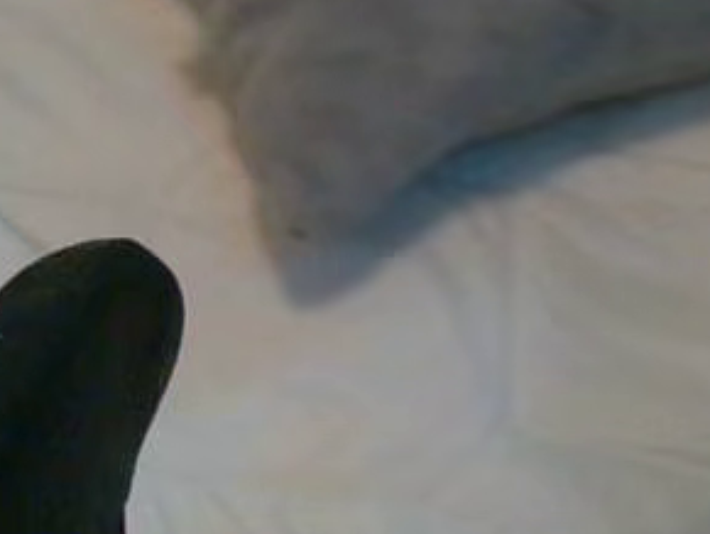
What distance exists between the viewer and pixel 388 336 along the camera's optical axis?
286 mm

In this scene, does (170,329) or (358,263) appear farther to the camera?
(358,263)

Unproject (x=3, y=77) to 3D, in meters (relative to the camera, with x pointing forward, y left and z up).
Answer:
(0.358, 0.123, 0.066)

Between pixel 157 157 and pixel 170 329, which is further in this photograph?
pixel 157 157

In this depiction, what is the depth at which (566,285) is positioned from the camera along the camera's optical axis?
0.969 ft

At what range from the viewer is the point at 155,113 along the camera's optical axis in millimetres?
344

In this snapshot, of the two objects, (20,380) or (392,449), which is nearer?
(20,380)

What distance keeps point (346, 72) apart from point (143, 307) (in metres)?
0.171

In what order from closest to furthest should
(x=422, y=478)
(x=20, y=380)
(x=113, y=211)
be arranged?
(x=20, y=380) < (x=422, y=478) < (x=113, y=211)

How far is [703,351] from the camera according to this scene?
0.953 ft

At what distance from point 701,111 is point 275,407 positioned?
173 mm

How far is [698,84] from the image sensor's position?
1.109 feet

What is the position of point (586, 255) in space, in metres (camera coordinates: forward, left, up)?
(0.301, -0.069, 0.003)

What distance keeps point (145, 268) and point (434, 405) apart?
7.31 inches

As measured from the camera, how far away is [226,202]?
317 millimetres

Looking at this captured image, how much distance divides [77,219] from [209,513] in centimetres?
10.8

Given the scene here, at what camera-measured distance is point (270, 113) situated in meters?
0.262

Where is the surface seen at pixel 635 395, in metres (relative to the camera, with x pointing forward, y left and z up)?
(0.282, -0.078, -0.036)

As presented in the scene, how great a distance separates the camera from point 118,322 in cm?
9.0

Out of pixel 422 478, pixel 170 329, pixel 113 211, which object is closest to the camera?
pixel 170 329

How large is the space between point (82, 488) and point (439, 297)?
0.717 ft

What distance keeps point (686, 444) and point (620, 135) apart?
0.103 metres

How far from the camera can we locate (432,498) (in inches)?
10.34
